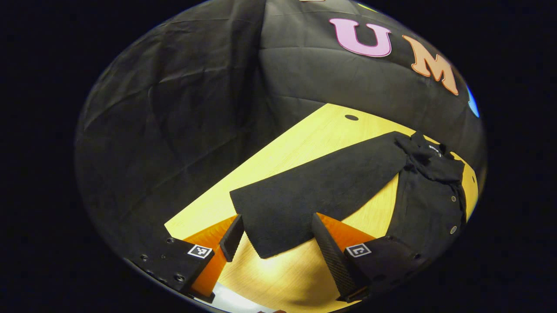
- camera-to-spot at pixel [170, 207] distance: 35 cm
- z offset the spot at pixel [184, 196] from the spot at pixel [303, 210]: 25 cm
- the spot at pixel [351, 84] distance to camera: 49 cm
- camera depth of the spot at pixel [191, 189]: 43 cm
